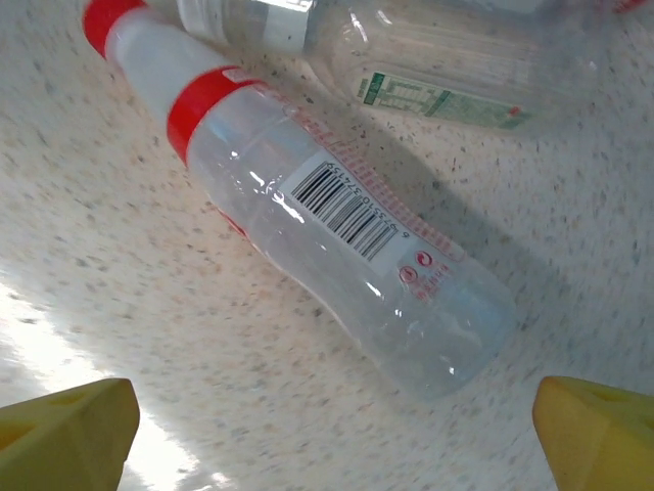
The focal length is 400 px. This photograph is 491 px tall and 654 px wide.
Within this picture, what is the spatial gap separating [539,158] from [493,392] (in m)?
0.119

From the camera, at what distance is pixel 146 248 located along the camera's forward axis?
184 millimetres

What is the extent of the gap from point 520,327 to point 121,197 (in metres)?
0.201

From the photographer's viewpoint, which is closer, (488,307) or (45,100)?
(488,307)

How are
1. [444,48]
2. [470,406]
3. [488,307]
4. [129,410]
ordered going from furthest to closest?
[470,406] → [444,48] → [488,307] → [129,410]

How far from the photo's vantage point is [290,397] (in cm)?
18.7

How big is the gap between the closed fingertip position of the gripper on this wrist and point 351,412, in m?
0.105

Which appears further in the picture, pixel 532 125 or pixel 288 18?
pixel 532 125

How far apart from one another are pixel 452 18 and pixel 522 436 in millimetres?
203

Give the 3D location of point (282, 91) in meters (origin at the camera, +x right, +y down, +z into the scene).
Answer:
(-0.022, -0.076, 0.191)

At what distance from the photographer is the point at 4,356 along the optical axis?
17.7 cm

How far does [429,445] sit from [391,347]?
0.083 metres

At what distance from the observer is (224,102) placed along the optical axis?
0.142m

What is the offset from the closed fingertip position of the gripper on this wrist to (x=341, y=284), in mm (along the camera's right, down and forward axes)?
(3, -22, 47)

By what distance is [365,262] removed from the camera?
134mm

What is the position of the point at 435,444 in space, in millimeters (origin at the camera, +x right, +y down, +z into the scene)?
(52, 94, 191)

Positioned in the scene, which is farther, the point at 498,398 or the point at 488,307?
the point at 498,398

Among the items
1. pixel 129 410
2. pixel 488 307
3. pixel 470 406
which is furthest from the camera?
pixel 470 406

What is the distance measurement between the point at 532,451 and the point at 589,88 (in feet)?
0.608

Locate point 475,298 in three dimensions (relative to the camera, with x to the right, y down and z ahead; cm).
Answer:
(4.8, 1.6, 13.1)

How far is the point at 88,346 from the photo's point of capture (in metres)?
0.180

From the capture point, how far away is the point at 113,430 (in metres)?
0.084

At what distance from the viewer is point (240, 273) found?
18.7cm

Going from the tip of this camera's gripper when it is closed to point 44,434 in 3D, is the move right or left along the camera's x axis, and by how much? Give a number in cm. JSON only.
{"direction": "left", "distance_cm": 4.8}

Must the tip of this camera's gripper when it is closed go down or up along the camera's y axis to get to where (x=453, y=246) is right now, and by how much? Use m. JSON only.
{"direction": "up", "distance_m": 0.036}

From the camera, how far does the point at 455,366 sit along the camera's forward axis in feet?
0.452

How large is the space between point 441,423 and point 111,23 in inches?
8.99
